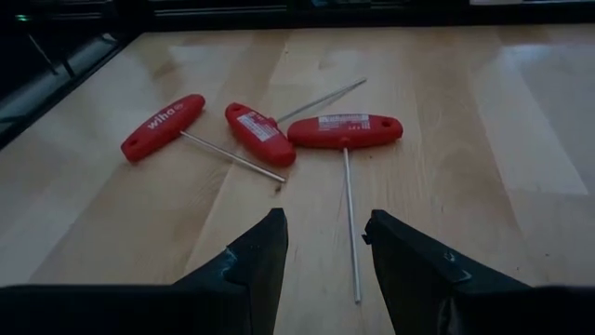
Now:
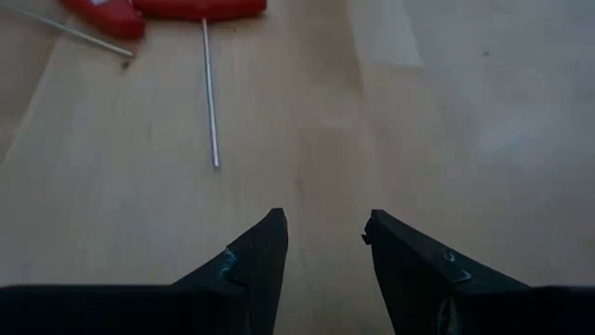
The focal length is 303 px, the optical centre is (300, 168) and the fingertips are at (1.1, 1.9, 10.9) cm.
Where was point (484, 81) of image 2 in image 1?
out of view
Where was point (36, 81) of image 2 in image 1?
[212, 201]
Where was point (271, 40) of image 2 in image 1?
[407, 164]
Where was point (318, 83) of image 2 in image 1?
[460, 210]
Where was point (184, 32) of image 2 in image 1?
[327, 159]
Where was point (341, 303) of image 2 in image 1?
out of view
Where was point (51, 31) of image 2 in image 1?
[225, 160]
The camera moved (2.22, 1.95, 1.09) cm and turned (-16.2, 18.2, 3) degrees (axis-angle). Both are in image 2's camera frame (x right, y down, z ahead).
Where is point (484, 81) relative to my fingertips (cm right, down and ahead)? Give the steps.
In image 1: out of view, so can't triangulate
Depth ≈ 19.5 cm
Right of the camera ≈ 12.0 cm
Down from the camera ≈ -5.7 cm
From the fingertips = (right, down, depth) − fingertips = (12.0, -5.7, 19.5) − (1.1, 1.9, 10.9) = (10.9, -7.6, 8.6) cm
Between the fingers? no
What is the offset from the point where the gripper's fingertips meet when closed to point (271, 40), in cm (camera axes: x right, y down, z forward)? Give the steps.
In image 1: (407, 164)
Lens distortion: small
Without the rotation = (407, 164) rotated by (16.2, -18.2, -3) degrees = (306, 75)
Disparity in x = 306 − 271 = 35 px
Pixels from centre = 306 − 300 = 6 px
Depth = (focal length × move right − pixels from centre × move ahead) / disparity = (303 × 2.22 − 6 × 1.09) / 35 = (672.66 − 6.54) / 35 = 666.12 / 35 = 19.0 cm
Right of the camera = (x − centre x) × depth / focal length = (271 − 300) × 19.0 / 303 = -1.8 cm
Down from the camera = (y − centre y) × depth / focal length = (40 − 168) × 19.0 / 303 = -8.0 cm
From the fingertips = (right, down, depth) − fingertips = (-1.8, -8.0, 19.0) − (1.1, 1.9, 10.9) = (-2.9, -9.9, 8.1) cm
Between the fingers? no
